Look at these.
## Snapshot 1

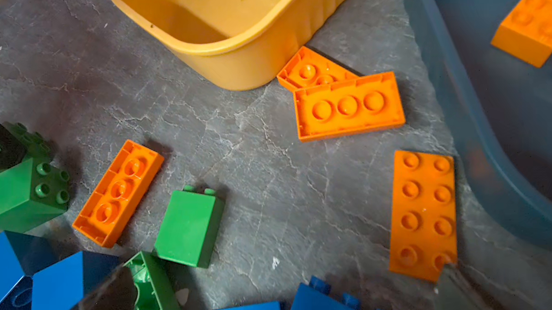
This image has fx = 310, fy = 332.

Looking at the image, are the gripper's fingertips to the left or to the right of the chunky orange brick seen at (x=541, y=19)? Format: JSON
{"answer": "left"}
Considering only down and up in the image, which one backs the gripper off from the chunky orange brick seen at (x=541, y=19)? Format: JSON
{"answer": "down"}
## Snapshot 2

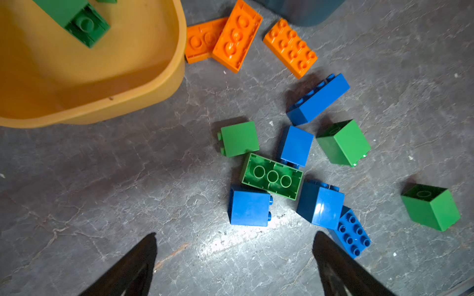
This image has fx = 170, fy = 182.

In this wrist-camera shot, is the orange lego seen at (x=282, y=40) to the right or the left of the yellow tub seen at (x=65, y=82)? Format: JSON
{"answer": "right"}
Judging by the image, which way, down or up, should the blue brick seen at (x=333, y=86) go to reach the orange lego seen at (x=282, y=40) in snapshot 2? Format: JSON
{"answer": "up"}
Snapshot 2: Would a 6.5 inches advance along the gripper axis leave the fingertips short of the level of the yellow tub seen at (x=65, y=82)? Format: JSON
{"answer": false}
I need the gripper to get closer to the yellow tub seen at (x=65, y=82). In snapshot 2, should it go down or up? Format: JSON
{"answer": "up"}
